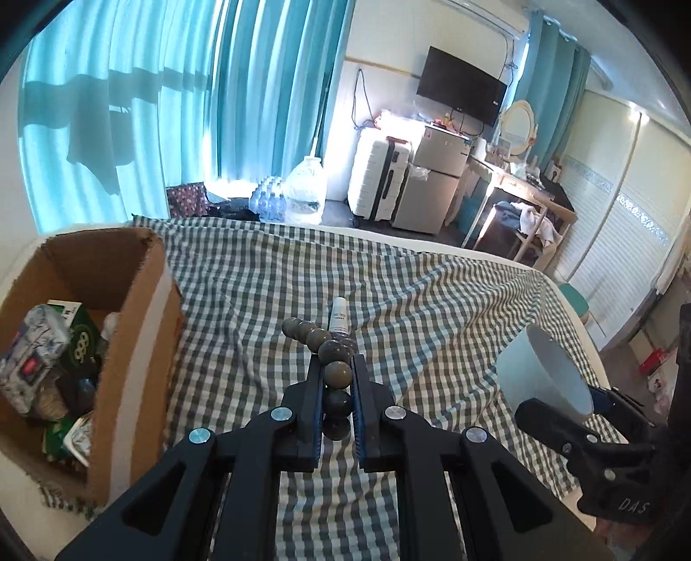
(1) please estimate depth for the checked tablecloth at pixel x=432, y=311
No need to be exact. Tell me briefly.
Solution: The checked tablecloth at pixel x=432, y=311 sits about 401 millimeters away.
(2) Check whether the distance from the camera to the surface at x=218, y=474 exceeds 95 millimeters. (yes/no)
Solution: No.
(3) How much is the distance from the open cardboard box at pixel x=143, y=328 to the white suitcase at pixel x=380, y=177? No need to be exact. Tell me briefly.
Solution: I get 1661 millimeters.
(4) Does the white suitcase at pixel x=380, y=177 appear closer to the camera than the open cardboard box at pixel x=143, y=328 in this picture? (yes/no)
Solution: No.
